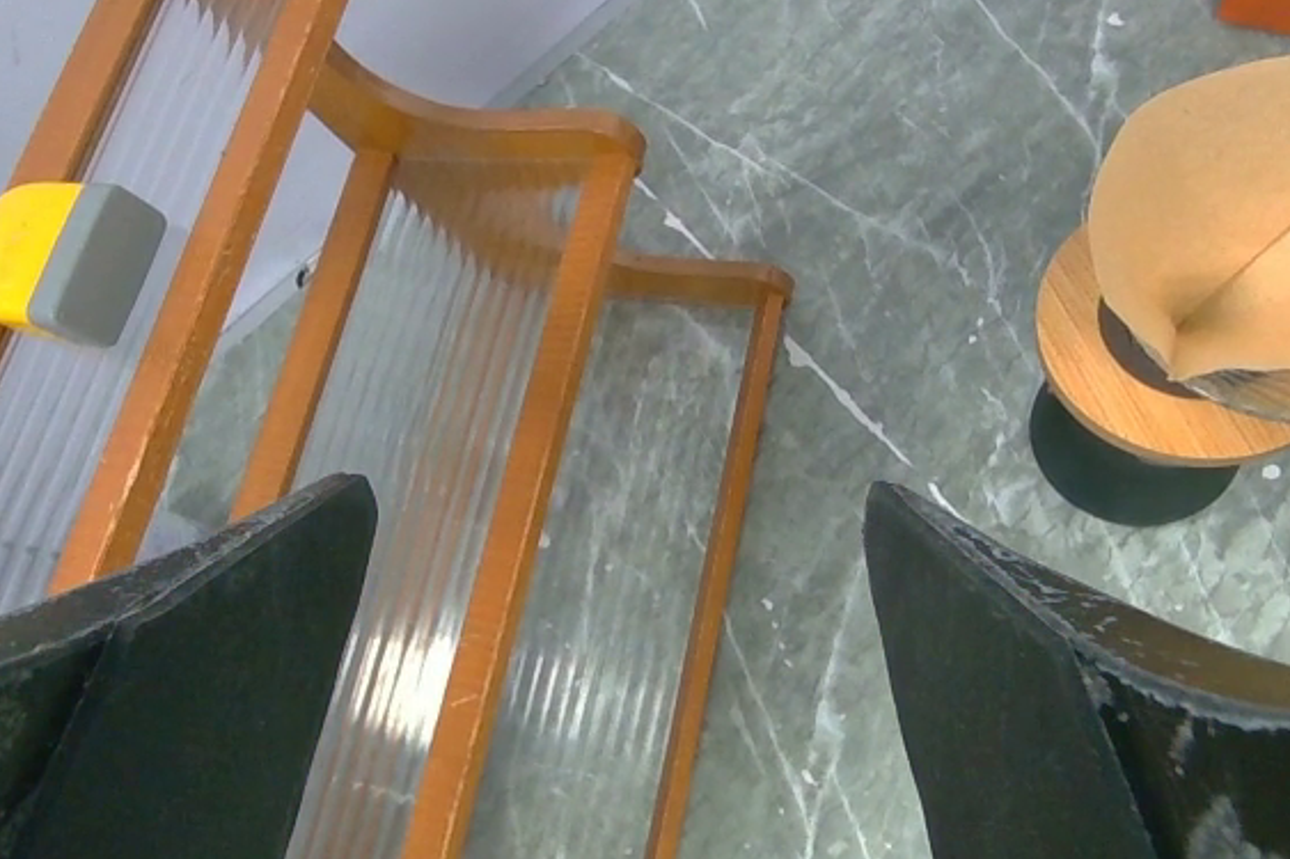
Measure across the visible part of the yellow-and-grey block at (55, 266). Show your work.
Actual span ~ 4.3 cm
Endpoints: (28, 330), (90, 185)
Span in the image = sqrt((90 - 28)**2 + (330 - 185)**2) = 158 px
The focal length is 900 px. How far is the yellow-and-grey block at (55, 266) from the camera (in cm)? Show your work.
Depth = focal length * actual span / span in the image = 900 * 4.3 / 158 = 24.5 cm
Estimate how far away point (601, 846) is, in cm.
44.1
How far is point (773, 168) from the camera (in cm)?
54.2
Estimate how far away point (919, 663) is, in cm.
12.3
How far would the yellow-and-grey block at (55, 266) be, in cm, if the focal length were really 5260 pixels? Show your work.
Depth = focal length * actual span / span in the image = 5260 * 4.3 / 158 = 143.2 cm
